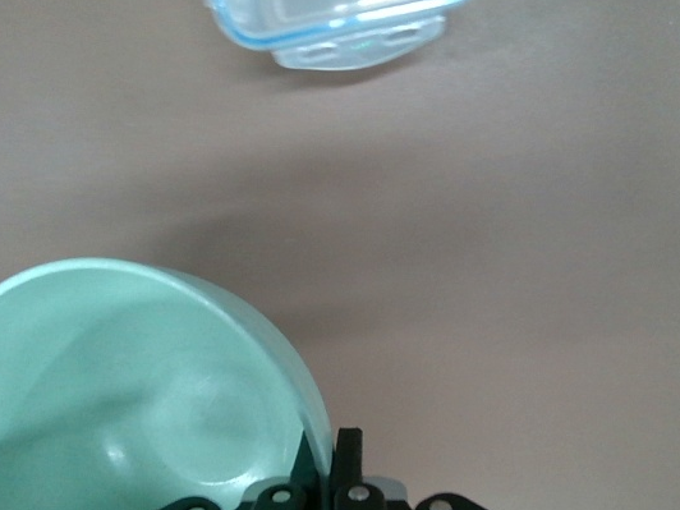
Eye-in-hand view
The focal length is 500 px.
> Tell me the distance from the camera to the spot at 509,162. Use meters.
about 0.309m
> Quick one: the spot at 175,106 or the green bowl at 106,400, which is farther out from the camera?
the spot at 175,106
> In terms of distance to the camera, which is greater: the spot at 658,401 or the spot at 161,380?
the spot at 658,401
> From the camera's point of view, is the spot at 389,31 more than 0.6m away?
no
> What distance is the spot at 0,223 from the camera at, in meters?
about 0.352m
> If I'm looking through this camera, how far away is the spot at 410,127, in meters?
about 0.309m
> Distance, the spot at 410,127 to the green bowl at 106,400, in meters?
about 0.224m
